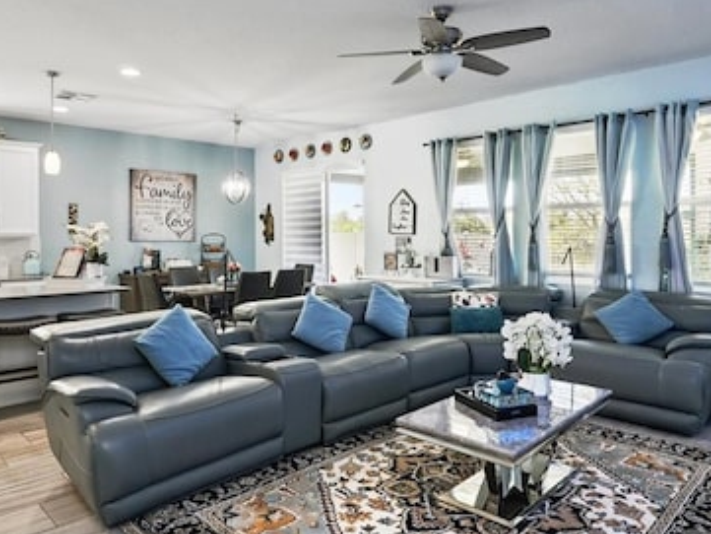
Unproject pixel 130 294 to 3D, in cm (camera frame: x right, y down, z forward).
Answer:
(-285, 34, 703)

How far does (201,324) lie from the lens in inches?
148

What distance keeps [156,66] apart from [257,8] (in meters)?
1.53

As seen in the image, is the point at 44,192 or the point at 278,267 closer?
the point at 44,192

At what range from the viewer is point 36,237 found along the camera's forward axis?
663cm

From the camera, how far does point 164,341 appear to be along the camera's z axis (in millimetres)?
3419

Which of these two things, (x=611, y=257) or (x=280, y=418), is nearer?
(x=280, y=418)

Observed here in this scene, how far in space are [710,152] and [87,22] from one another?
4908 mm

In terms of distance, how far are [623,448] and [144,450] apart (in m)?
2.88

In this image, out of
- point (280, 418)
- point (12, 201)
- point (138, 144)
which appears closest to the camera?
point (280, 418)

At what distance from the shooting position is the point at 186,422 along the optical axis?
113 inches

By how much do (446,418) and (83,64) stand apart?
13.0ft

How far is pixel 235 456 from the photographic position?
313cm

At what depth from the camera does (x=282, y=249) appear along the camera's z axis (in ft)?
27.6

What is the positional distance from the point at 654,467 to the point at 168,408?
9.08ft

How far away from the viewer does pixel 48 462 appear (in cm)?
346

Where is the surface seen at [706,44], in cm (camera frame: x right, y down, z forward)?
(267, -171, 430)

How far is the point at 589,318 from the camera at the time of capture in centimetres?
489

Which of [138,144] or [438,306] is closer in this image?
[438,306]

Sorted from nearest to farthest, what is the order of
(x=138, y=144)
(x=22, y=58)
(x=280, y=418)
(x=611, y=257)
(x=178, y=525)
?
(x=178, y=525)
(x=280, y=418)
(x=22, y=58)
(x=611, y=257)
(x=138, y=144)

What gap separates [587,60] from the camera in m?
4.62

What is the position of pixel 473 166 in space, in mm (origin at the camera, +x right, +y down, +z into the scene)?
(1311, -1130, 6258)

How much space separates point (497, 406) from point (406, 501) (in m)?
0.67
